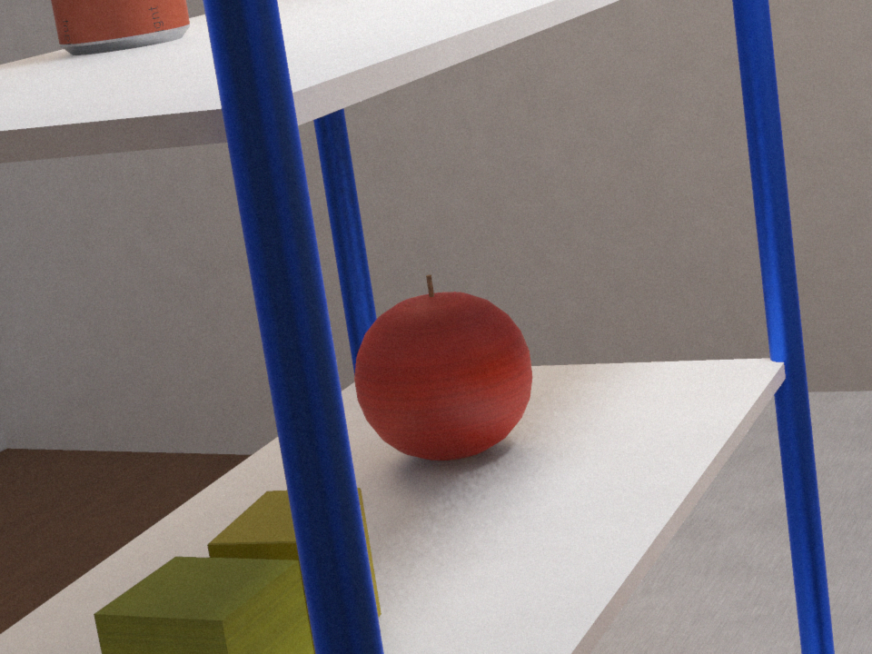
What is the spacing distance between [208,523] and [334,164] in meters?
0.261

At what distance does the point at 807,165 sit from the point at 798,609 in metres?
2.885

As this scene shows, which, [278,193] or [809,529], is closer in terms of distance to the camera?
[278,193]

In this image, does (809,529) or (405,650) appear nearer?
(405,650)

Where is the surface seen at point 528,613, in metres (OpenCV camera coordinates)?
(0.034, 0.105, 0.677)

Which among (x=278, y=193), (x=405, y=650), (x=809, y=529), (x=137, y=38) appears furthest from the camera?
(x=809, y=529)

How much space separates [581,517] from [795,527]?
0.241 metres

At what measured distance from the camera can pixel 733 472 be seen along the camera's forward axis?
147.6cm

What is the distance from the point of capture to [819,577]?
97.5 centimetres

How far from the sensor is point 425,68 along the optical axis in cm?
54.2

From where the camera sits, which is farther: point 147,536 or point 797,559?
point 797,559

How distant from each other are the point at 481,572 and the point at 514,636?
67 mm

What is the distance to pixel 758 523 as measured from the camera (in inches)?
53.49

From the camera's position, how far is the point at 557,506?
785mm

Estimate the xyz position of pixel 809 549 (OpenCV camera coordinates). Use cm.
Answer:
(19.7, 11.7, 97.1)

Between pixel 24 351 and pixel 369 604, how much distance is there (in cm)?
459.5

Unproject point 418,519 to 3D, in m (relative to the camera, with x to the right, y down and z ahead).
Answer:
(-0.008, 0.083, 0.795)

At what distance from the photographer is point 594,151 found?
13.085ft

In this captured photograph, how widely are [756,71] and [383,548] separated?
31.9cm

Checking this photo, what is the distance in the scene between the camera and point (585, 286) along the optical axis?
13.416 ft

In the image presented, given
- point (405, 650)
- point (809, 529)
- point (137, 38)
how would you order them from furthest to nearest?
point (809, 529)
point (137, 38)
point (405, 650)

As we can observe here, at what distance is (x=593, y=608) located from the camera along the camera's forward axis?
0.673m

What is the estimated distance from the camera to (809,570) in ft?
3.194
